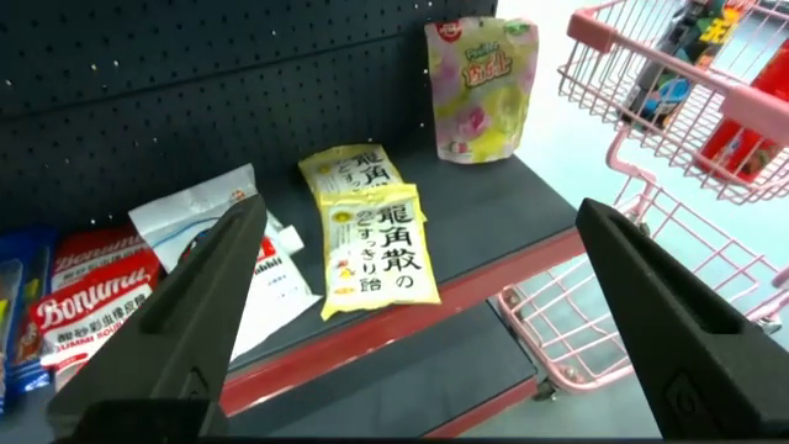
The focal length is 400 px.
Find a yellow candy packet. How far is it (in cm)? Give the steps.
Position in the image: (376, 258)
Edge pixels: (325, 256), (426, 241)
Span in pixels = √((426 − 325)² + (256 − 241)²) = 102 px
True span ≈ 12.3 cm
Distance = focal length × true span ÷ span in pixels = 400 × 12.3 ÷ 102 = 48.2 cm
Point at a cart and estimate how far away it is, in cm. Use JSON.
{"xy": [555, 310], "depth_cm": 100.9}
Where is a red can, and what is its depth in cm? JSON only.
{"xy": [732, 147], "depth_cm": 43.8}
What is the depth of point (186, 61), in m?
0.466
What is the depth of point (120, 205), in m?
0.541
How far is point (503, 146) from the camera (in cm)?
61.8
